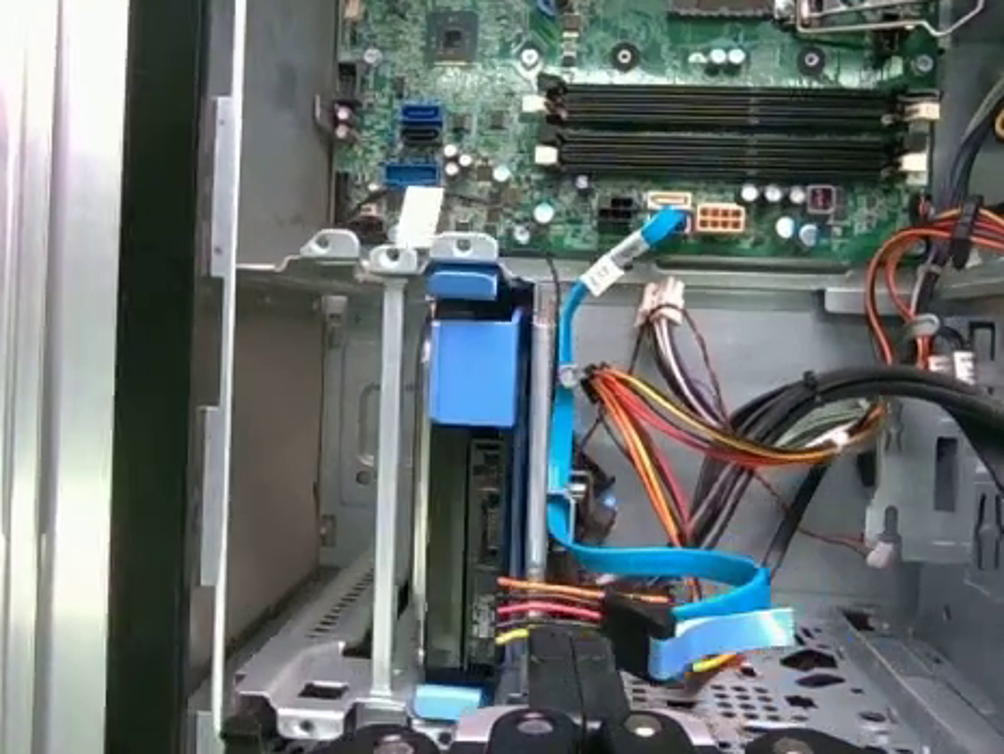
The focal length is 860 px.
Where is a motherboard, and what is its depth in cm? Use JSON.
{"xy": [614, 14], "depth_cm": 35.0}
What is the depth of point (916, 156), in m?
0.320
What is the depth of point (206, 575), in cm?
21.0
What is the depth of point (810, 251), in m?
0.343
